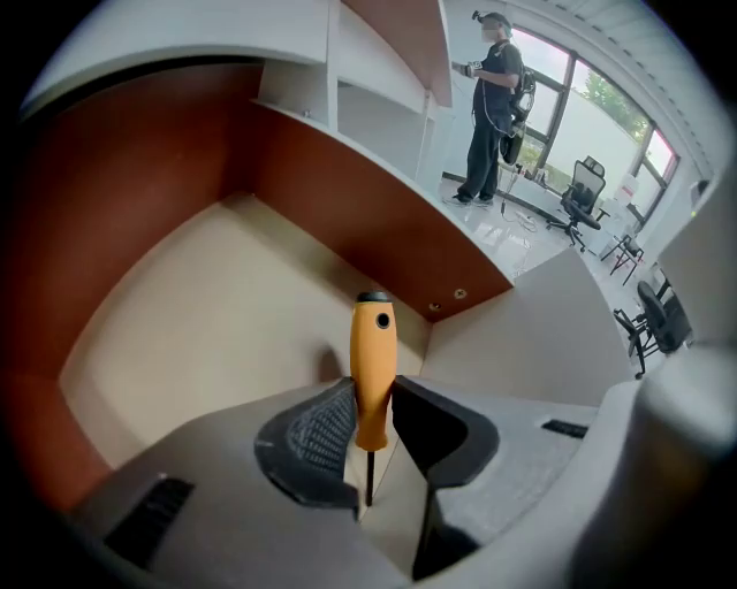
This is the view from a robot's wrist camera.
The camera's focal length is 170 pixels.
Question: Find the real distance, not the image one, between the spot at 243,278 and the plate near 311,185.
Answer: The camera can't see the plate from here.

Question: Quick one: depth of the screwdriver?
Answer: Roughly 10 cm from the viewpoint.

